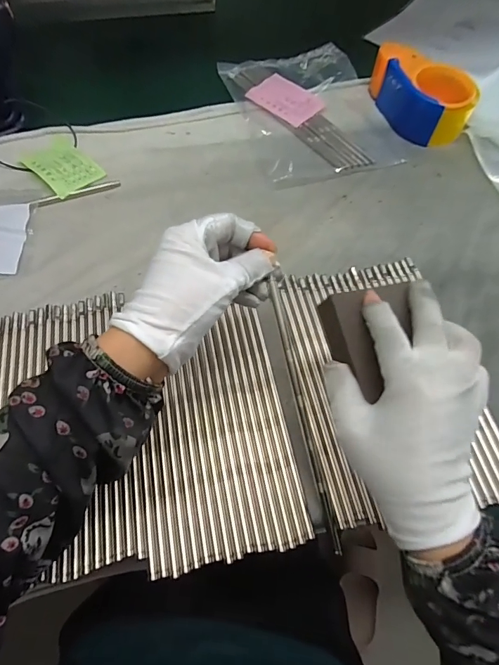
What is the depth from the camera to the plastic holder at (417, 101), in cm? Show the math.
Edges: (370, 76), (469, 119)
Real size across the view: about 13.9 cm
Size in pixels = sqrt((469 - 370)^2 + (119 - 76)^2) = 108 px
Focal length: about 400 px
Depth = focal length * real size / size in pixels = 400 * 13.9 / 108 = 51.5 cm
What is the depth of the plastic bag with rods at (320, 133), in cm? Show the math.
Edges: (217, 63), (420, 151)
Real size across the view: about 29.7 cm
Size in pixels = sqrt((420 - 217)^2 + (151 - 63)^2) = 221 px
Depth = focal length * real size / size in pixels = 400 * 29.7 / 221 = 53.8 cm
